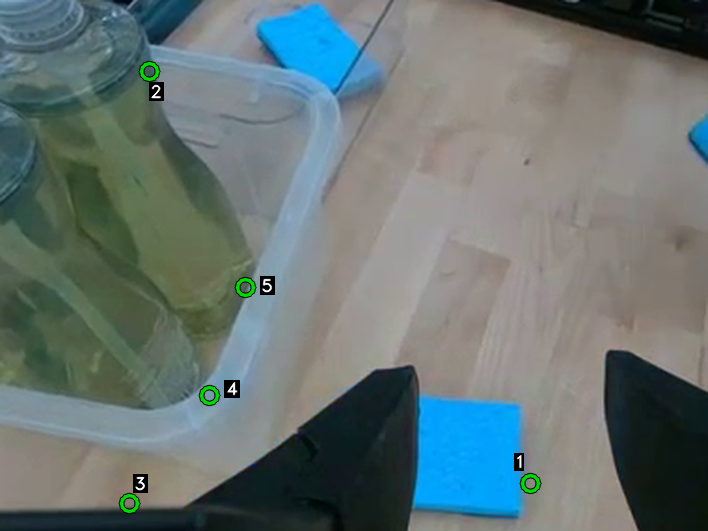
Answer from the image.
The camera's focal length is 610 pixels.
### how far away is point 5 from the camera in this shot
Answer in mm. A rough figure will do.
402

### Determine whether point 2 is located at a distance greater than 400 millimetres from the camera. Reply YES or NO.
NO.

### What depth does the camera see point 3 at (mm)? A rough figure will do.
348

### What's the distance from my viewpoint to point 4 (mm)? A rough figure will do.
222

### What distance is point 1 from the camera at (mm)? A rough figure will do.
335

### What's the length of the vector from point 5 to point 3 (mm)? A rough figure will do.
137

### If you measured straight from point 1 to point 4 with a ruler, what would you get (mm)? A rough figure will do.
205

